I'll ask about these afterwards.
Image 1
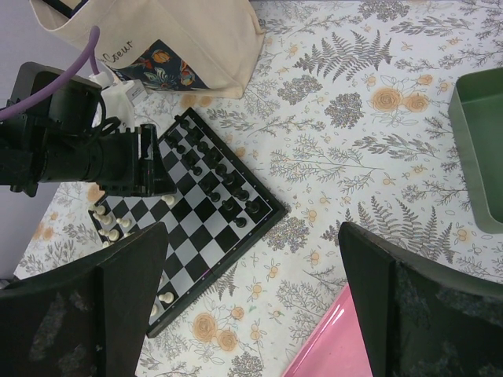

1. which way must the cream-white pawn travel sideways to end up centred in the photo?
right
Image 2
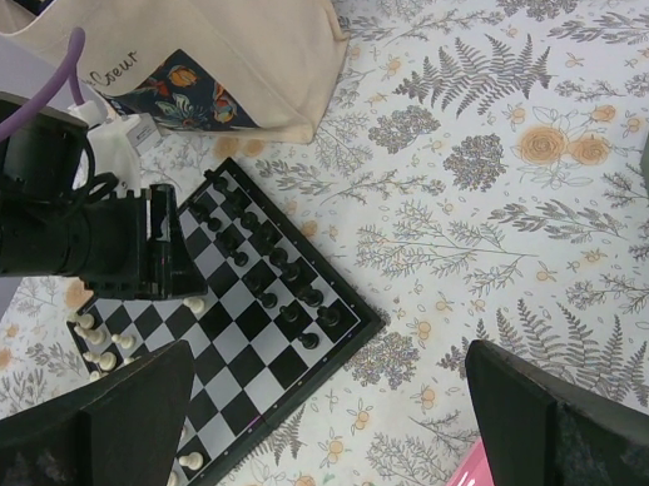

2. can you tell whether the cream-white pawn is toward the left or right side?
left
